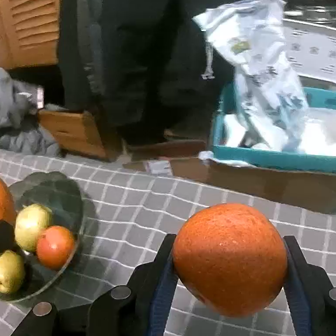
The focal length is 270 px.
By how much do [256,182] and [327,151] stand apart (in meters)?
0.173

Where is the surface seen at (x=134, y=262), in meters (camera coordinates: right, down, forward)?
(-0.049, 0.125, 0.346)

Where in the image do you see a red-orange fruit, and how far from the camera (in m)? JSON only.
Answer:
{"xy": [54, 247], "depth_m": 0.345}

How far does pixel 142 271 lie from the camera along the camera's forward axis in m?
0.091

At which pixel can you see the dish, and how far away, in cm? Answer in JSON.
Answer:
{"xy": [62, 185], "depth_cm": 45.9}

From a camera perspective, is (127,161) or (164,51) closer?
(164,51)

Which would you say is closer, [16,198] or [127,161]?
[16,198]

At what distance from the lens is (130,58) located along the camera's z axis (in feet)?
1.925

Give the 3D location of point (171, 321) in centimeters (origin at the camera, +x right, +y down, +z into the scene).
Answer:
(-0.5, 18.7, 29.5)

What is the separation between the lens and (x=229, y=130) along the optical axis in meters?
0.619

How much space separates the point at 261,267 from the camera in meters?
0.082

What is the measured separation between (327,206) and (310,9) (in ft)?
1.928

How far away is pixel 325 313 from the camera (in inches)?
2.27

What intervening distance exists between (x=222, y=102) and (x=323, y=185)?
0.312 meters

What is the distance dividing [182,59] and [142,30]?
14.3 cm

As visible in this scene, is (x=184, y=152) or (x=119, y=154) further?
(x=119, y=154)

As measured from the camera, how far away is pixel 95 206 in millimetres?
445

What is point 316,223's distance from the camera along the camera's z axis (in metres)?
0.341

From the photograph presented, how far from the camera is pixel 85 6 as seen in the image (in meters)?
0.554
